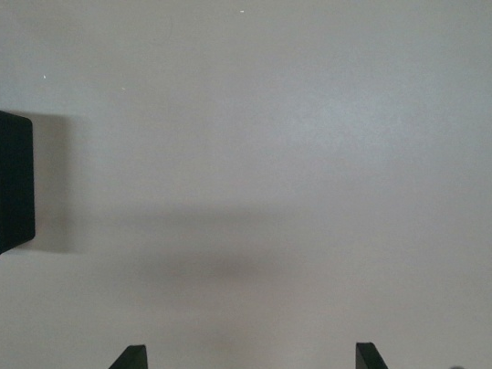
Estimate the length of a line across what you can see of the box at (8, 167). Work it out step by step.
True size ≈ 21.9 cm
Edges: (8, 112), (8, 250)
Size in the image = 250 - 112 = 138 px
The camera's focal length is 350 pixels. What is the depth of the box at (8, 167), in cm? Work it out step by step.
Distance = focal length * true size / size in the image = 350 * 21.9 / 138 = 55.5 cm
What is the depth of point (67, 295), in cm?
67.7
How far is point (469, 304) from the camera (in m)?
0.655
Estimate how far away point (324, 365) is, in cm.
68.6
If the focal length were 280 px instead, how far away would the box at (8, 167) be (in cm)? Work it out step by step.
Distance = focal length * true size / size in the image = 280 * 21.9 / 138 = 44.4 cm
